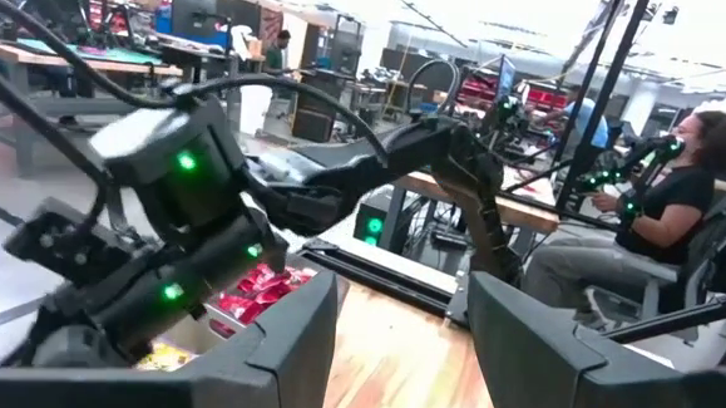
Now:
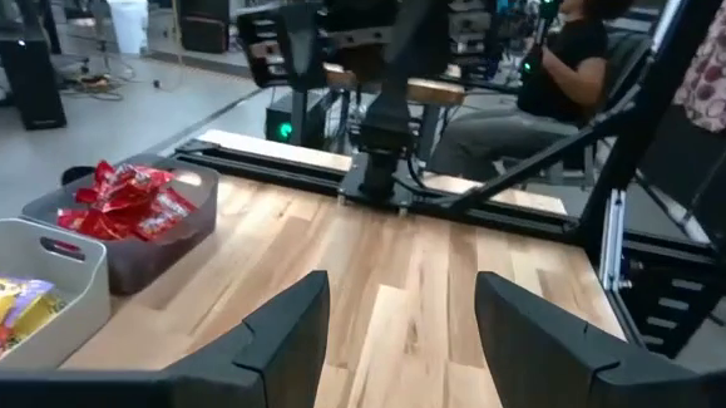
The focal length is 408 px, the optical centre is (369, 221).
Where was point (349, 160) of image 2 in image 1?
[453, 280]
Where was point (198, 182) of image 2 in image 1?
hidden
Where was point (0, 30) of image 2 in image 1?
hidden
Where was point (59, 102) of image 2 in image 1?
hidden
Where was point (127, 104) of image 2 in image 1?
hidden
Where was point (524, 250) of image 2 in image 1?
out of view
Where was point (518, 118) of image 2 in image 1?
[612, 251]
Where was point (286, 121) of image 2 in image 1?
[378, 217]
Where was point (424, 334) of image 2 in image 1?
out of view
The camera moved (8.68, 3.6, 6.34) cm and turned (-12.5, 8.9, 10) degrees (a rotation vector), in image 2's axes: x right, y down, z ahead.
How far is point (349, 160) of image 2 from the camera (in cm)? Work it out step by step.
Match in image 1: (453, 280)
Lens distortion: small
With the camera's turn undone = (453, 280) rotated by (12.5, -8.9, -10) degrees = (389, 181)
Parallax in x = 389 − 349 = 40 px
Pixels from centre = 389 − 369 = 20 px
Depth = (focal length × move right − pixels from centre × move ahead) / parallax = (408 × 8.68 − 20 × 6.34) / 40 = (3541.44 − 126.8) / 40 = 3414.64 / 40 = 85.4 cm
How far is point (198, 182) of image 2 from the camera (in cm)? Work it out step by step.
Match in image 1: hidden, so can't triangulate
Estimated depth ≈ 57.6 cm
